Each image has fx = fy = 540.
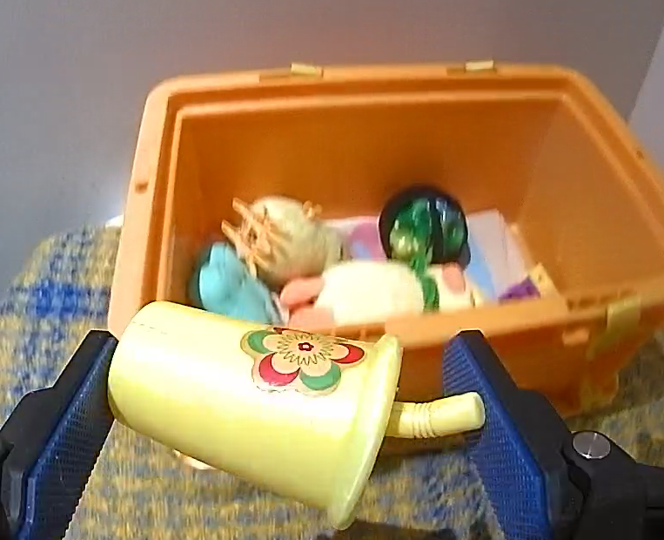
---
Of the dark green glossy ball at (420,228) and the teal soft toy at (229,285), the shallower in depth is the teal soft toy.
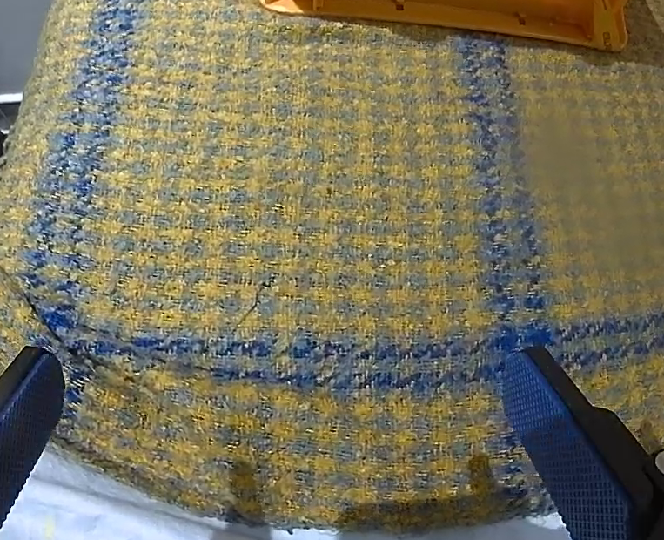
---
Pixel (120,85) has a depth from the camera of 328 mm.
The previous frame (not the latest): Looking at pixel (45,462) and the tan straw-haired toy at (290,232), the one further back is the tan straw-haired toy at (290,232).
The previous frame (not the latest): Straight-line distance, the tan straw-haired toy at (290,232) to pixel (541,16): 266 mm.
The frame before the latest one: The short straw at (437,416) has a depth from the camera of 99 mm.
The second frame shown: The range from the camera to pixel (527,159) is 312 mm.
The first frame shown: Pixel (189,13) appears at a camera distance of 318 mm.
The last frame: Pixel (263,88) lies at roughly 337 mm from the camera.
